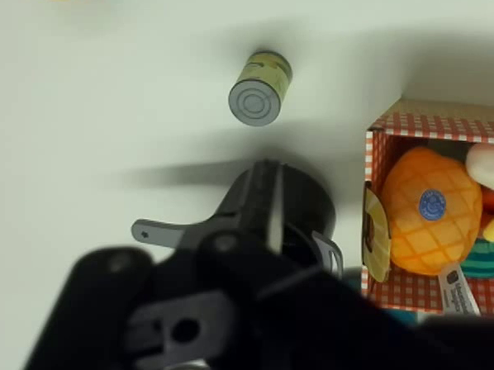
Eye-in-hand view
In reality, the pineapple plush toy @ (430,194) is 8 cm wide.
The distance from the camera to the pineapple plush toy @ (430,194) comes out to 45 cm.
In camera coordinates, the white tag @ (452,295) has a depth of 43 cm.
